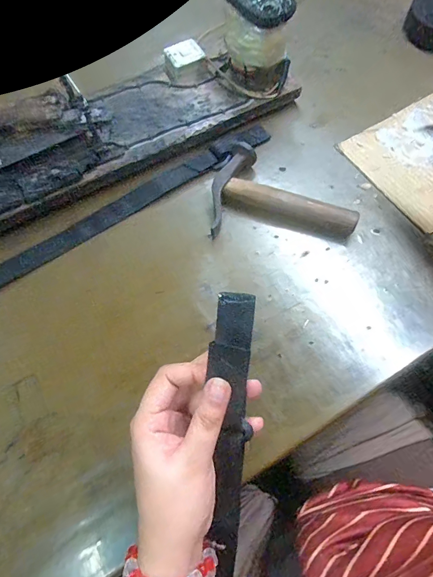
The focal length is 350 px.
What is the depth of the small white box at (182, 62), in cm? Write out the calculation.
Edge pixels: (186, 39), (186, 85)
Actual size ≈ 6.3 cm
Size in the image = 85 - 39 = 46 px
Distance from the camera = focal length * actual size / size in the image = 350 * 6.3 / 46 = 47.9 cm
